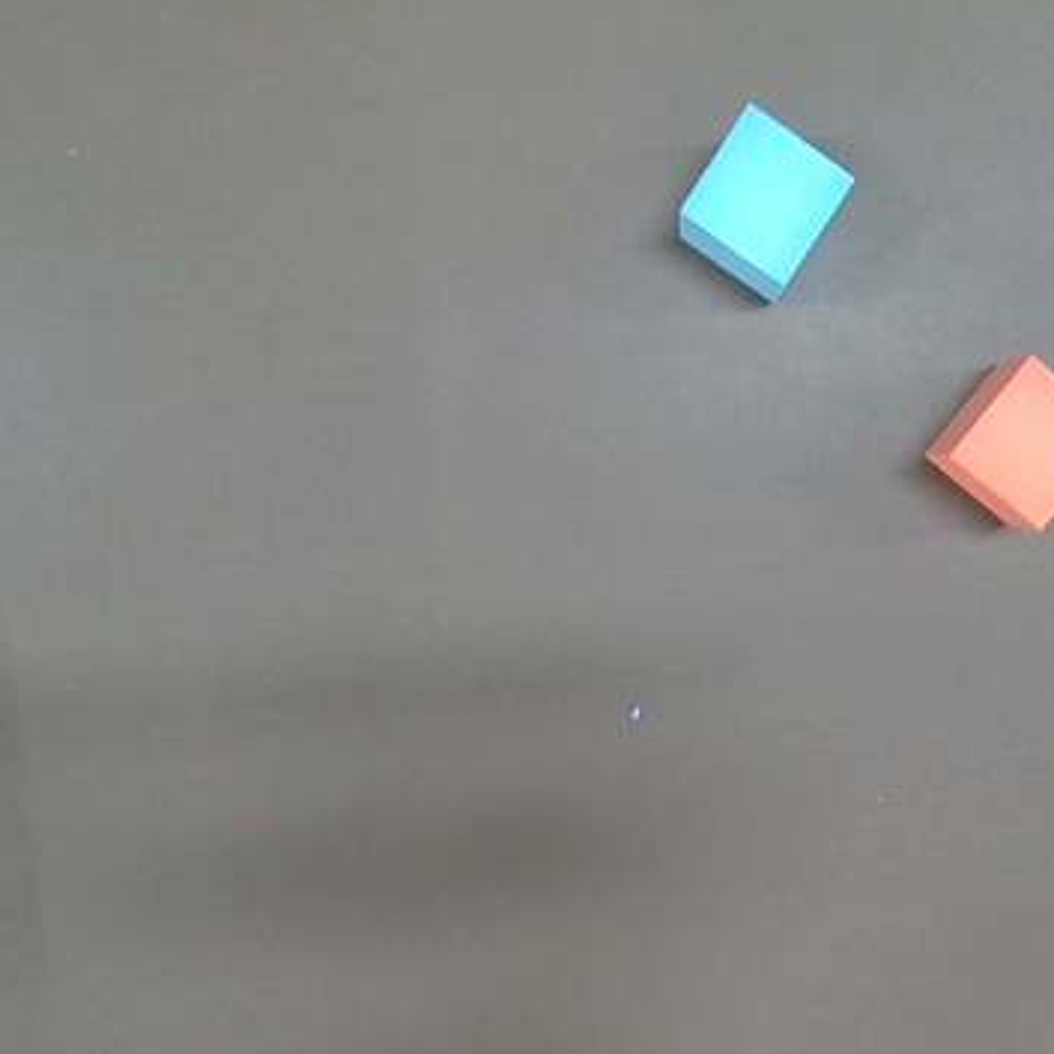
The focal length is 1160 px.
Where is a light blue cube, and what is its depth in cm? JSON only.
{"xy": [765, 195], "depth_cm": 53.9}
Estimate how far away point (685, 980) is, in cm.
67.6
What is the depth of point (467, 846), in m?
0.661
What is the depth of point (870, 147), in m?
0.586
